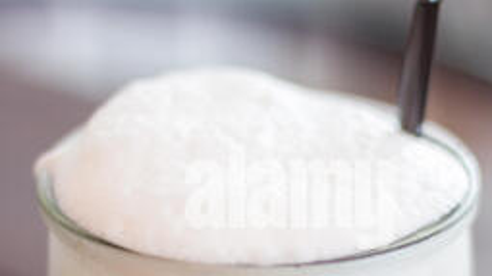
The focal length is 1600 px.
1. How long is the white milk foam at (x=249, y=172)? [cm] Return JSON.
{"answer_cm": 7.4}
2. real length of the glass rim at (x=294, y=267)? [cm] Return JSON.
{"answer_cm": 7.5}
